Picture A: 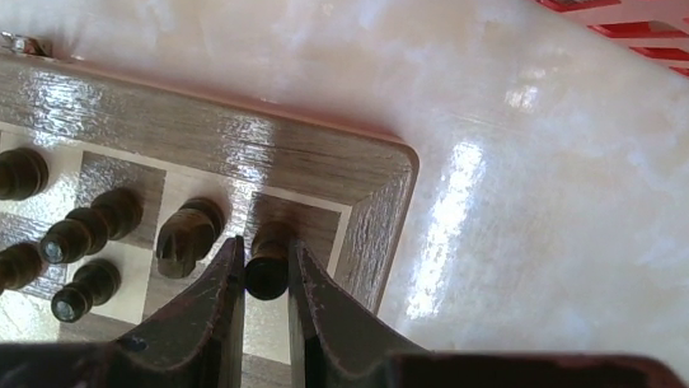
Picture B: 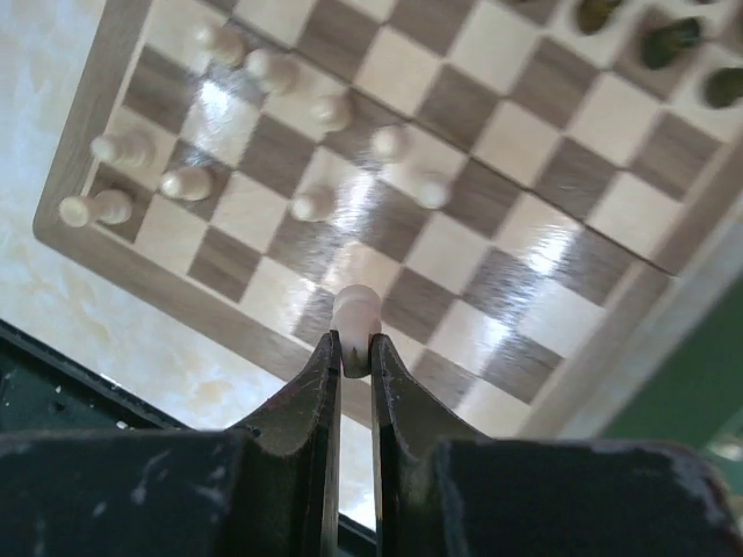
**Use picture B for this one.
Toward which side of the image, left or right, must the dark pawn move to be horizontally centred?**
left

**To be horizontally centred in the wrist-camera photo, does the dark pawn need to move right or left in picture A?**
right

